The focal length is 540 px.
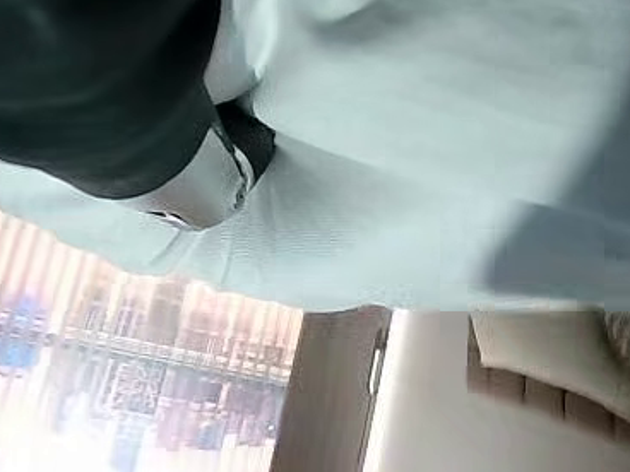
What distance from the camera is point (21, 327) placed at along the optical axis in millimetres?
1707

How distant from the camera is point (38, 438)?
1.696 m

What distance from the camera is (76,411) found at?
176.1cm

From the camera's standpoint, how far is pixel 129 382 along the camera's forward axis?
1851 mm

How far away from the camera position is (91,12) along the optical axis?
0.067 m

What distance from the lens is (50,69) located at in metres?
0.070

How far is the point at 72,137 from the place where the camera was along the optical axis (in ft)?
0.266

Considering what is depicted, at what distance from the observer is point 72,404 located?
1756 mm

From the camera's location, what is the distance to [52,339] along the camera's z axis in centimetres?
174.4
